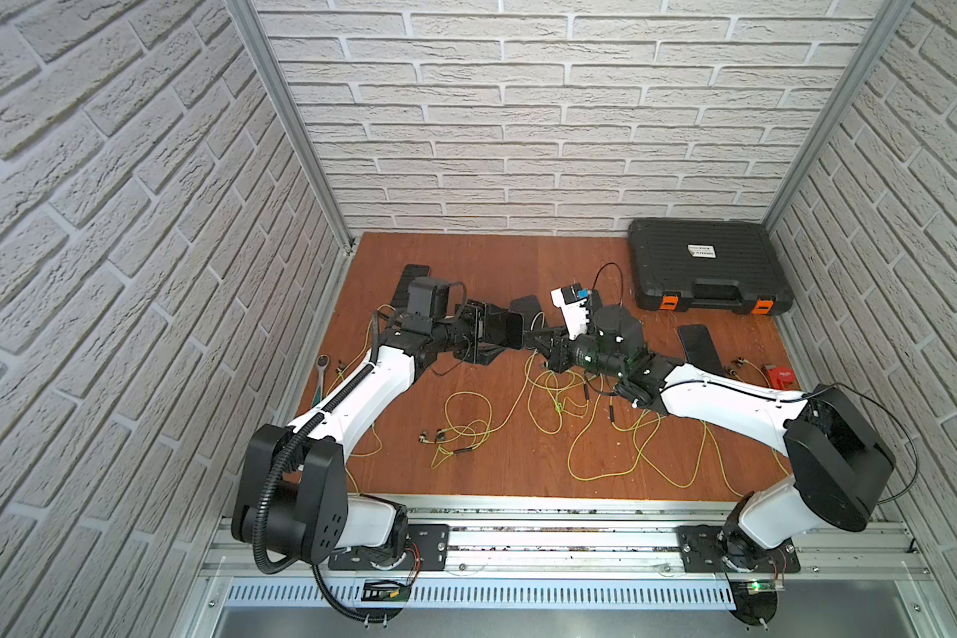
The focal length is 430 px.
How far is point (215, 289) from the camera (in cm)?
75.0
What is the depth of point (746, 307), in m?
1.05
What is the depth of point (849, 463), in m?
0.45
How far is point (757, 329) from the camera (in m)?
1.06
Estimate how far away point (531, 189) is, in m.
1.14
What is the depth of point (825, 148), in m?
0.99
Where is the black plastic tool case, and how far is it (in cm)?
(679, 265), 110.1 cm
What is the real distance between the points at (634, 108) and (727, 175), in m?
0.32
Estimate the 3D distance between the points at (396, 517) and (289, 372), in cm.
51.6
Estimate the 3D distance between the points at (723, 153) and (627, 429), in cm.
70.0
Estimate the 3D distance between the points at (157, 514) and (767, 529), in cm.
89.0
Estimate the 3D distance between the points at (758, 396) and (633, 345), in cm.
17.9
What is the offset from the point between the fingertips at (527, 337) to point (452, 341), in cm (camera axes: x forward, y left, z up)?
-8.4, 12.5, 0.3
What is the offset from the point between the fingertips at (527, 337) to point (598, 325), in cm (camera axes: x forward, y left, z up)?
-15.7, -10.9, 3.7
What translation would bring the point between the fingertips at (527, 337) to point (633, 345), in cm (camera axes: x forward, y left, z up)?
-16.5, -16.0, 0.7
